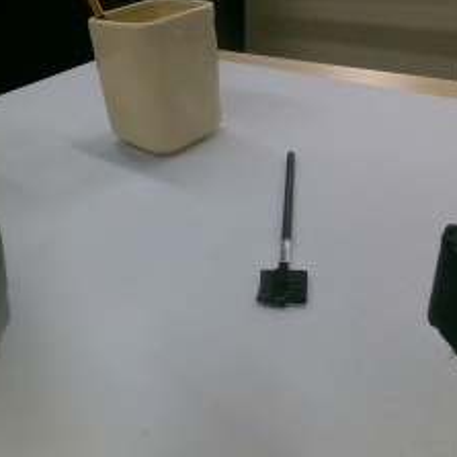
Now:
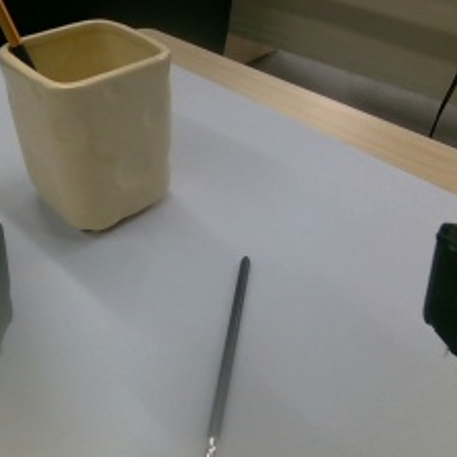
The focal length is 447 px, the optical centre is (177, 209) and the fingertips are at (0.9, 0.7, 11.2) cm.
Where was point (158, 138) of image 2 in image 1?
[211, 75]
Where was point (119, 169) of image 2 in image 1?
[185, 93]
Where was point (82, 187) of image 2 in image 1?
[158, 110]
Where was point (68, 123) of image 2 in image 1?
[144, 52]
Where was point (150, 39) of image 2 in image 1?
[196, 1]
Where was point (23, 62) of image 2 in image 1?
[106, 20]
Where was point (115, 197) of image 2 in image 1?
[184, 118]
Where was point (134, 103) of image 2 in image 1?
[192, 39]
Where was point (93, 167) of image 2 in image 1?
[165, 89]
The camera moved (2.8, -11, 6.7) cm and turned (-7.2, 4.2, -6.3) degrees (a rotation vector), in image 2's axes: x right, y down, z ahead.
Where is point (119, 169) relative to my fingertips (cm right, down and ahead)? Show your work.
Match in image 1: (185, 93)
Lens distortion: small
Without the rotation = (185, 93) rotated by (7.2, -4.2, 6.3) degrees = (168, 31)
Shift in y = 31 − 169 = -138 px
Pixels from centre = 31 − 209 = -178 px
Depth = (focal length × move down − pixels from centre × move ahead) ÷ shift = (447 × (-11) − (-178) × 6.7) ÷ (-138) = (-4917 − (-1192.6)) ÷ (-138) = -3724.4 ÷ (-138) = 27.0 cm
Right of the camera = (x − centre x) × depth ÷ focal length = (119 − 177) × 27.0 ÷ 447 = -3.5 cm
Down from the camera = (y − centre y) × depth ÷ focal length = (169 − 209) × 27.0 ÷ 447 = -2.4 cm
Offset = (right, down, depth) − fingertips = (-3.5, -2.4, 27.0) − (0.9, 0.7, 11.2) = (-4.4, -3.1, 15.8) cm
Is that point where the fingertips would close? no
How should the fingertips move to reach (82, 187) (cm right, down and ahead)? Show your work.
Match in image 1: (158, 110)
Lens distortion: small
Without the rotation = (158, 110) rotated by (7.2, -4.2, 6.3) degrees = (138, 45)
Shift in y = 45 − 187 = -142 px
Pixels from centre = 45 − 209 = -164 px
Depth = (focal length × move down − pixels from centre × move ahead) ÷ shift = (447 × (-11) − (-164) × 6.7) ÷ (-142) = (-4917 − (-1098.8)) ÷ (-142) = -3818.2 ÷ (-142) = 26.9 cm
Right of the camera = (x − centre x) × depth ÷ focal length = (82 − 177) × 26.9 ÷ 447 = -5.7 cm
Down from the camera = (y − centre y) × depth ÷ focal length = (187 − 209) × 26.9 ÷ 447 = -1.3 cm
Offset = (right, down, depth) − fingertips = (-5.7, -1.3, 26.9) − (0.9, 0.7, 11.2) = (-6.6, -2.0, 15.7) cm
Is that point where the fingertips would close? no
